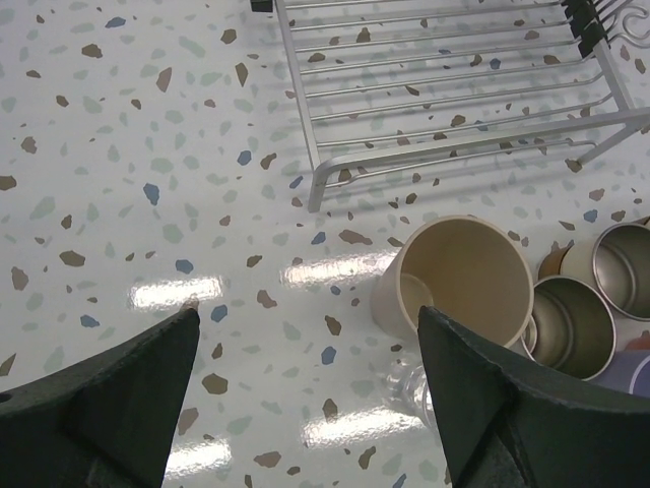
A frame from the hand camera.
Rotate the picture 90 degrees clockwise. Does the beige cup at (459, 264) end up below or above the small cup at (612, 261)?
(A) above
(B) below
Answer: A
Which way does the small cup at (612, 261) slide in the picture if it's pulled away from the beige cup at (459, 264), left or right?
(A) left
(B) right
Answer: B
